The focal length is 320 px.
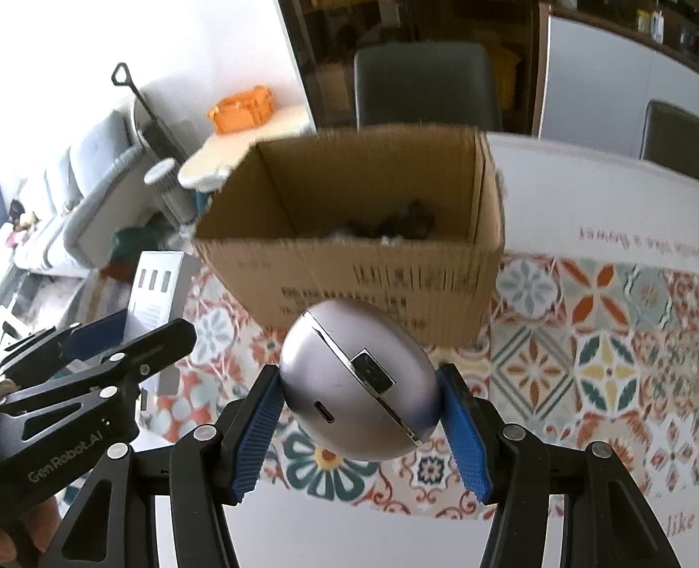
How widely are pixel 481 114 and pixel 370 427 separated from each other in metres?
0.863

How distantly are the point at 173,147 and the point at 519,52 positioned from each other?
5.729ft

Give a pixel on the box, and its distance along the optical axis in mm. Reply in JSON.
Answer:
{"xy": [354, 275], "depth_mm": 219}

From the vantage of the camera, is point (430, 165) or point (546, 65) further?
point (546, 65)

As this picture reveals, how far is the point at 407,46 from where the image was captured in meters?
0.652

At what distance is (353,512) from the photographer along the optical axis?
22.0 cm

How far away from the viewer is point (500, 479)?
6.0cm

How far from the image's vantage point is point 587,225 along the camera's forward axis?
34.1 centimetres

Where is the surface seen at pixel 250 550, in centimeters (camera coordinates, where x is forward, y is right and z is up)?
(20.6, -9.4, -24.6)

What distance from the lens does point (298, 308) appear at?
281mm

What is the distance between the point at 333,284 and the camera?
0.233 m

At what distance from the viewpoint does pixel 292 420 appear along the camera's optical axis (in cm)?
28.1

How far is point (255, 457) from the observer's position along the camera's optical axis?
0.268 feet

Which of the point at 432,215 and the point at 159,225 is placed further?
the point at 159,225

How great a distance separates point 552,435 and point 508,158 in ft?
1.397

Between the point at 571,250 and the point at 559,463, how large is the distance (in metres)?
0.356

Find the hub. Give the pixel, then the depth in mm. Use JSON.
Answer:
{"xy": [156, 291], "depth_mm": 145}

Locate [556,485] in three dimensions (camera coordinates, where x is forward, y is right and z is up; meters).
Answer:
(0.058, 0.054, -0.053)
